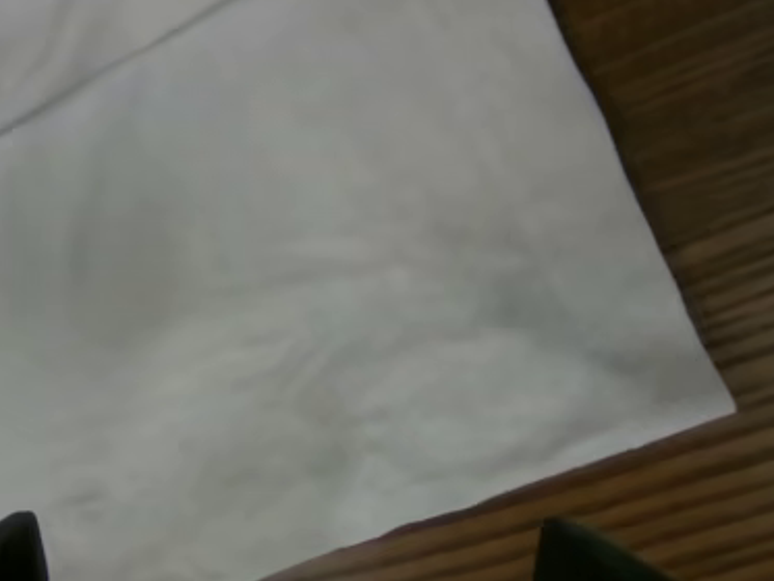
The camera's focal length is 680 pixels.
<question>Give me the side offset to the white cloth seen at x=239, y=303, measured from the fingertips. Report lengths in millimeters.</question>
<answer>Probably 18 mm to the left.</answer>
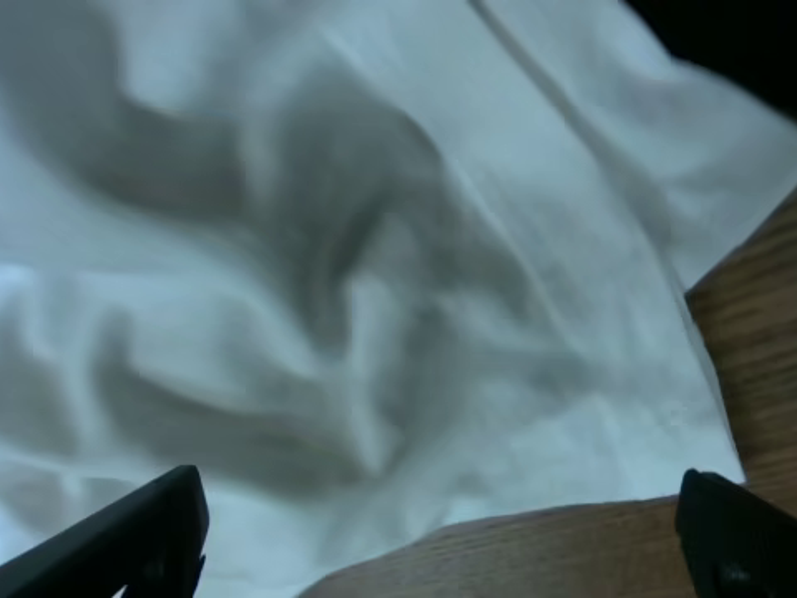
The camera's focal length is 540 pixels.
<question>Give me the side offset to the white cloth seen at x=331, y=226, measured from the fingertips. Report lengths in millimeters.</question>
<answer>Probably 31 mm to the left.</answer>
